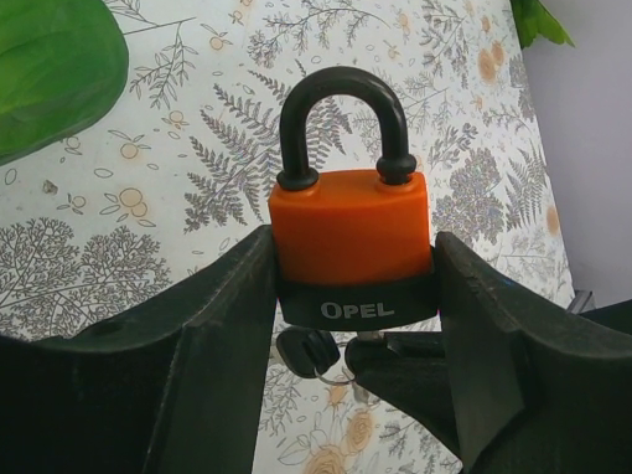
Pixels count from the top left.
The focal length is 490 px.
Looking at the gripper camera image, is the orange padlock at pixel (351, 230) narrower than 2.8 inches? Return a boolean.
True
For the orange padlock at pixel (351, 230) to end up at the green leaf at pixel (535, 22), does it shift right or left?
Right.
To head to the orange padlock at pixel (351, 230), should the green leaf at pixel (535, 22) move down or up in the image?
Down.
For a robot that picked up the green leaf at pixel (535, 22), which way would it carry it to reach the black shackle at pixel (356, 83), left or right in the frame?
Left.
Measured from the camera, is the black shackle at pixel (356, 83) closer or farther than the green leaf at pixel (535, 22)?
Closer.
For the green leaf at pixel (535, 22) to reach the orange padlock at pixel (351, 230), which depth direction relative to the camera is needed: farther or closer?
Closer.
